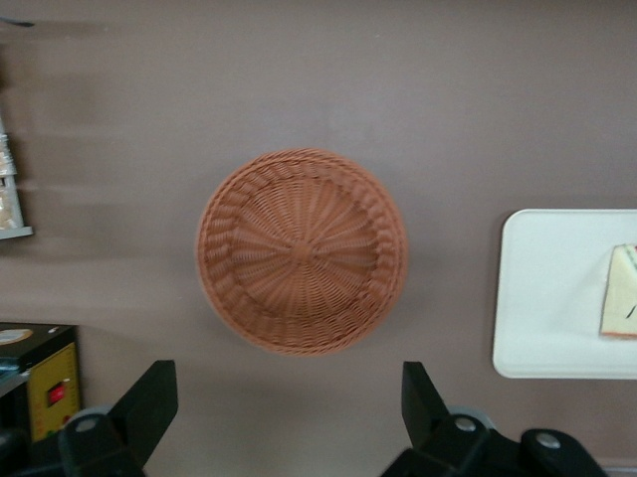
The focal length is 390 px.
In the real scene, the basket near (301, 251) and the surface at (61, 377) are separated by 16 inches, point to point.
In the real scene, the tray near (547, 299) and the surface at (53, 85) are separated by 32 inches, point to point.
In the real scene, the surface at (590, 72) and the surface at (100, 428) are separated by 27 inches, point to point.
In the real scene, the surface at (429, 399) and the surface at (214, 389) are separated by 23 inches, point to point.
The image puts the tray near (547, 299) at a depth of 23 inches.
Measured from the camera, the surface at (100, 428) is 4 inches away.
The range from the camera to the surface at (61, 377) is 23 inches.
The depth at the basket near (301, 251) is 23 inches.
